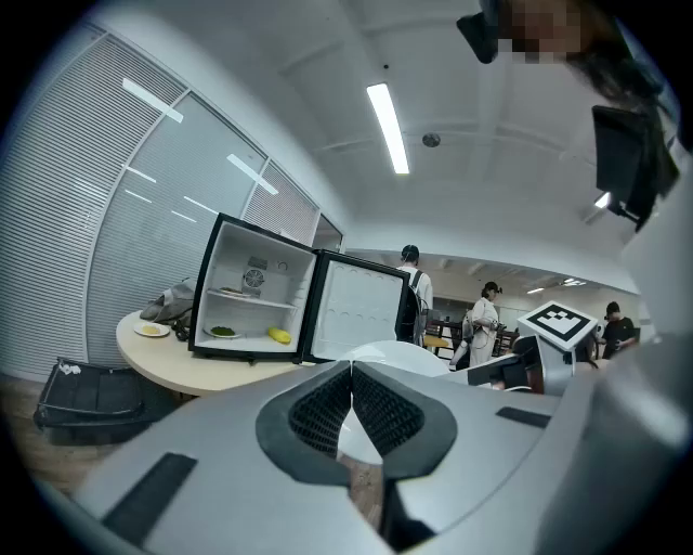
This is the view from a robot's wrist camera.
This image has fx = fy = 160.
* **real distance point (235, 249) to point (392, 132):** 6.3 feet
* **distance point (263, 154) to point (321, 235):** 5.4 feet
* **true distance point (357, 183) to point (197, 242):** 9.0 feet
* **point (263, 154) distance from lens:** 4.8 feet
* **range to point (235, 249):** 2.1 feet
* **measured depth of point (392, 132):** 4.6 feet
